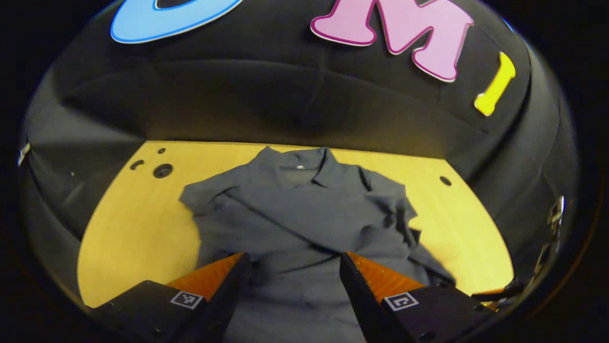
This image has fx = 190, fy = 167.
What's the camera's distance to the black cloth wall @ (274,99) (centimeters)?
35.1 cm
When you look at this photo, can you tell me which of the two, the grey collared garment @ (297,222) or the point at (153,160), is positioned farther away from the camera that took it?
the point at (153,160)
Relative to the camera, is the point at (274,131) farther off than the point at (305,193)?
yes
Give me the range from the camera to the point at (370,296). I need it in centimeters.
7.3 cm
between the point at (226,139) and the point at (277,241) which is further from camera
the point at (226,139)
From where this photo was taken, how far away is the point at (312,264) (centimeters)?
24.4 cm
